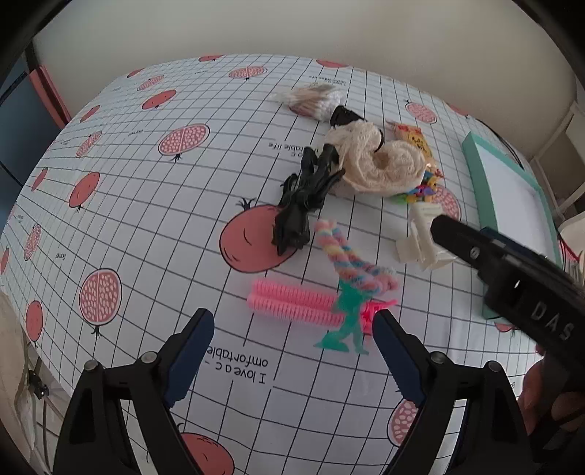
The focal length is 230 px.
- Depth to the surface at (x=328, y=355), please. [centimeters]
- Around 15.5 centimetres.
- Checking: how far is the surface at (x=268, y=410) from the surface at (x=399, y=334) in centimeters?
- It's about 12.0 centimetres.
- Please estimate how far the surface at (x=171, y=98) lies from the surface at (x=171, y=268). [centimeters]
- Approximately 32.8 centimetres.
